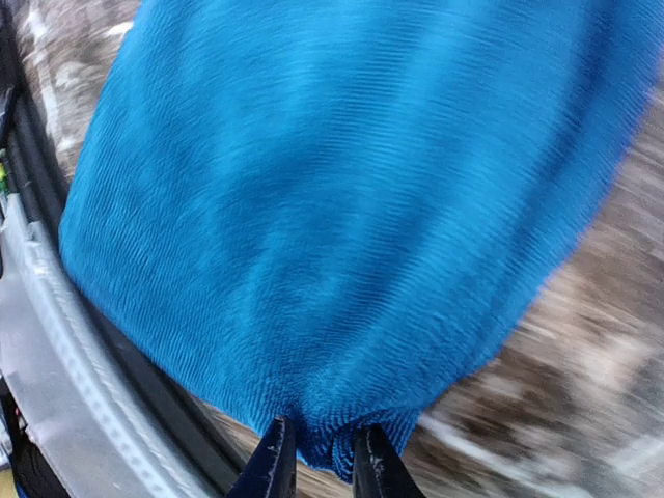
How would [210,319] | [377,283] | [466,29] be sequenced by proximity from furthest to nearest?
[210,319] > [377,283] > [466,29]

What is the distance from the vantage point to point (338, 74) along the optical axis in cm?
7.7

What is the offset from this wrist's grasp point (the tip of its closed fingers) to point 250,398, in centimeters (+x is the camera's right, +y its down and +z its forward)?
(-2.3, -0.6, 0.9)

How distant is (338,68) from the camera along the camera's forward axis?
76 mm

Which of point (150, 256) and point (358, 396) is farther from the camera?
point (150, 256)

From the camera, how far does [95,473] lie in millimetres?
233

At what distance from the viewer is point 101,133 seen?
0.107m

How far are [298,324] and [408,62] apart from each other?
0.070m

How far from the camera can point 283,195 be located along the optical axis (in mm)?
90

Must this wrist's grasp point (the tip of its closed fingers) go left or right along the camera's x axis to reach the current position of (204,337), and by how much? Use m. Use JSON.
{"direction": "left", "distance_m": 0.039}

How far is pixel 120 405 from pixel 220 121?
161 mm

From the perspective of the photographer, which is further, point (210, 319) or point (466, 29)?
point (210, 319)

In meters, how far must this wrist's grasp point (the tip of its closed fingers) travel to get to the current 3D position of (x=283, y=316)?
0.035

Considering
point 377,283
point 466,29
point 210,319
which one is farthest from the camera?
point 210,319

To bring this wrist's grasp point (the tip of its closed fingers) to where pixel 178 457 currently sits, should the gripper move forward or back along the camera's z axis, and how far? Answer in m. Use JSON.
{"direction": "forward", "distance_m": 0.055}

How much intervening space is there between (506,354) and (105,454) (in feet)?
0.898

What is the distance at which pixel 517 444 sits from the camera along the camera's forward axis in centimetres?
7.6

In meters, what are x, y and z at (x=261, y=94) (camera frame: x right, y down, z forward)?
(-0.016, -0.041, 0.086)

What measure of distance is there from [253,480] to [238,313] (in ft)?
0.168

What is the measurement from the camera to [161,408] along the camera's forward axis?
0.479ft

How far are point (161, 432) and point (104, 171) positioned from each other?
0.417ft

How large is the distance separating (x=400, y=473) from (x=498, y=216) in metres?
0.057

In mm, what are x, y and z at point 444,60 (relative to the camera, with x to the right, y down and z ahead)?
(26, -40, 65)

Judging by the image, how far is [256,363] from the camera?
100 millimetres

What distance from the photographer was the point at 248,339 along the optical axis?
101mm

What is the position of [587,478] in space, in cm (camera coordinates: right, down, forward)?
(7.5, 6.5, 6.7)
